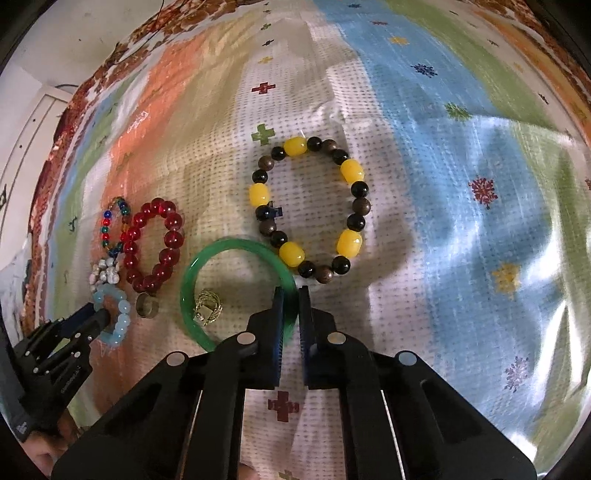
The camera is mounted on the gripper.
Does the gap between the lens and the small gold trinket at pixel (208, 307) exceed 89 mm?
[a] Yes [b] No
[a]
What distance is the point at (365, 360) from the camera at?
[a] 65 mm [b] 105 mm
[a]
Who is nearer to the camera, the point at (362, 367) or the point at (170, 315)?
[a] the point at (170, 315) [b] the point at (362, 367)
[b]
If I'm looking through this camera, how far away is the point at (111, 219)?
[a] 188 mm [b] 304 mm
[a]
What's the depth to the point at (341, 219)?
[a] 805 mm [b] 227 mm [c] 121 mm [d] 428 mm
[c]
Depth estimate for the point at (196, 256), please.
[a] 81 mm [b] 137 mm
[b]
